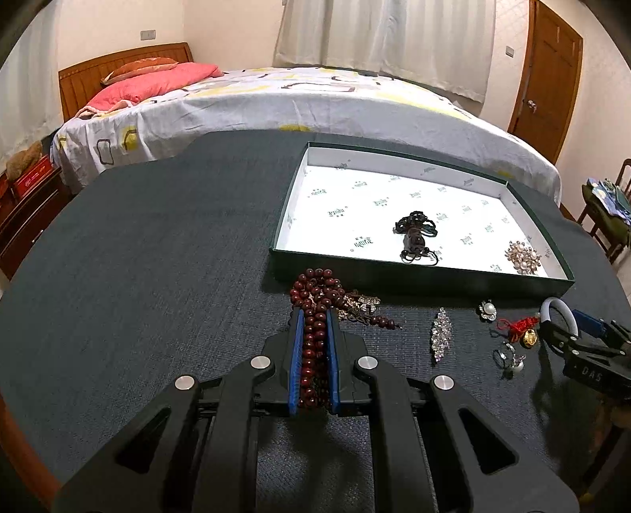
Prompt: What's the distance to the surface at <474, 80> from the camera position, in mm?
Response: Roughly 1223 millimetres.

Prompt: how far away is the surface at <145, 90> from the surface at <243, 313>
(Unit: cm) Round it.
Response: Around 117 centimetres, point to point.

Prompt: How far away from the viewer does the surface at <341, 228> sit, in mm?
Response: I'd estimate 231 millimetres.

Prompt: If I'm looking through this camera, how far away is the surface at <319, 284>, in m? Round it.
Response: I'd estimate 0.14 metres.

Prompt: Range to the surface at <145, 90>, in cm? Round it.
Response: 69 centimetres.

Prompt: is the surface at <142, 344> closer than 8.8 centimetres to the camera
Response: no

